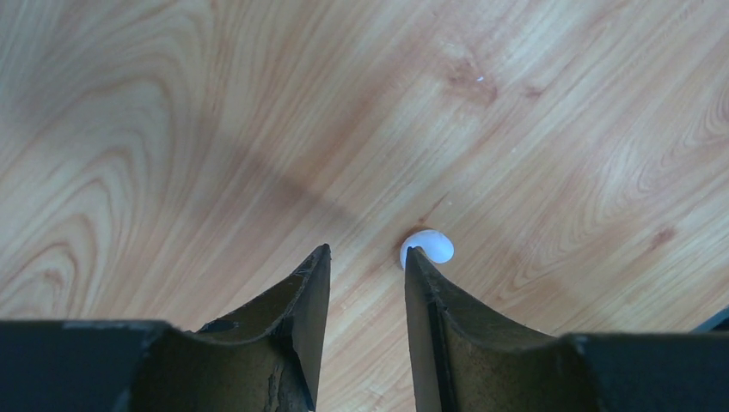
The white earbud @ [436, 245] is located 0.050 m from the end effector's fingertips.
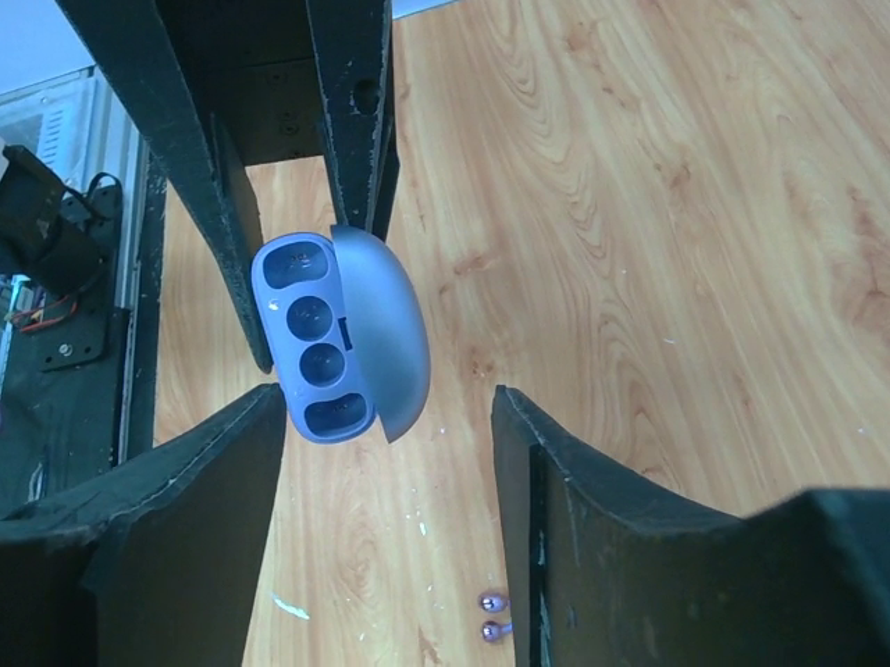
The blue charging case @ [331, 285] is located 0.039 m from the end effector's fingertips.
